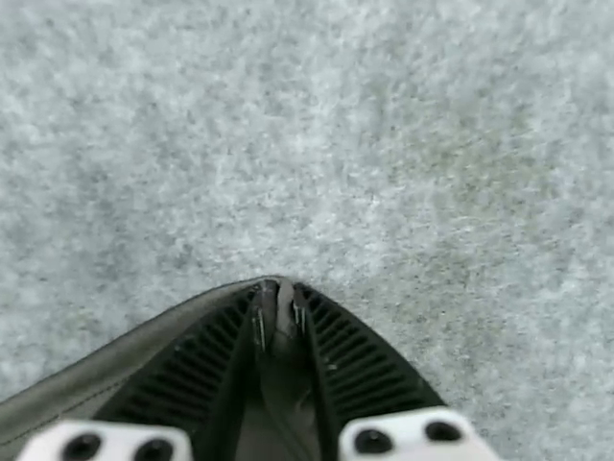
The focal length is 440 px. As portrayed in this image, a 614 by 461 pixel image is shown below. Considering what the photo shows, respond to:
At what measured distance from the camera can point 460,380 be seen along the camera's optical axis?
140 millimetres

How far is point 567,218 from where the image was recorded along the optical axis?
121 mm

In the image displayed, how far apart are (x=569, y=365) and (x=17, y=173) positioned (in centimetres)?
16.9

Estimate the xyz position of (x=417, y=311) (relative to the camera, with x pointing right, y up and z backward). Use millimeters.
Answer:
(36, -25, -128)

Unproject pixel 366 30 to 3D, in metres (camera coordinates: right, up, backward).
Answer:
(0.016, 0.044, -0.097)

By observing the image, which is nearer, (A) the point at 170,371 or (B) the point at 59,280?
(A) the point at 170,371

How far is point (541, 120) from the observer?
0.359 feet

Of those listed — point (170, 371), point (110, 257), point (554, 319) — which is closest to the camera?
point (170, 371)

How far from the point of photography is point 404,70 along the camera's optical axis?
0.10 meters

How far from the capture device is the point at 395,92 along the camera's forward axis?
10.3cm

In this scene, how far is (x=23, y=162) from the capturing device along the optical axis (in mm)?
102

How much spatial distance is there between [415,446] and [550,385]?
0.10 metres

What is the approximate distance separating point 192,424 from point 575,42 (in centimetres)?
11.9

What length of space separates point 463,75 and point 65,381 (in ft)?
0.43

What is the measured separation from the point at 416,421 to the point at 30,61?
0.11m

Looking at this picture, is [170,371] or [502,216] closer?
[170,371]

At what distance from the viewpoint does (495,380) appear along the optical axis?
0.14 metres

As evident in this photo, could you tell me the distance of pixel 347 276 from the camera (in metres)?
0.12

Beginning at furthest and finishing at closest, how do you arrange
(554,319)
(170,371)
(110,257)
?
(554,319), (110,257), (170,371)

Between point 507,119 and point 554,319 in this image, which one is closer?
point 507,119

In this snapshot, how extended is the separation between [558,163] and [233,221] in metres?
0.09

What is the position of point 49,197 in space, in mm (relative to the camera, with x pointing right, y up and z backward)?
(-59, 7, -106)

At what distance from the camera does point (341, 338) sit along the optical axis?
0.335ft
